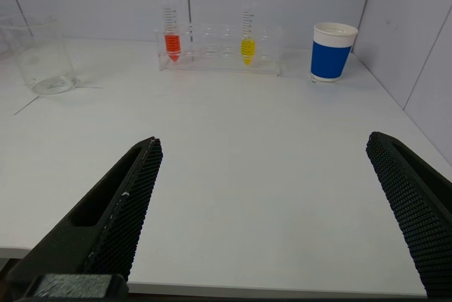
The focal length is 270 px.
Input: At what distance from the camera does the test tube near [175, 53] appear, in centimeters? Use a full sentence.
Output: The camera sees the test tube near [175, 53] at a depth of 52.4 cm.
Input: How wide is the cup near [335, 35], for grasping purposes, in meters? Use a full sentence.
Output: A gripper closing on the cup near [335, 35] needs an opening of about 0.063 m.
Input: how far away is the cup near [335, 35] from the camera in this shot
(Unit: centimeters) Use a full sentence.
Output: The cup near [335, 35] appears at a camera distance of 45.4 cm.
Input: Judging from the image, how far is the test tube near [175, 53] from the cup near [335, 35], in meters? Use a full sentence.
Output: The vector from the test tube near [175, 53] to the cup near [335, 35] has a length of 0.294 m.
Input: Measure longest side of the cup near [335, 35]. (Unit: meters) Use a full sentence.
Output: The object referred to as the cup near [335, 35] is roughly 0.107 m long.
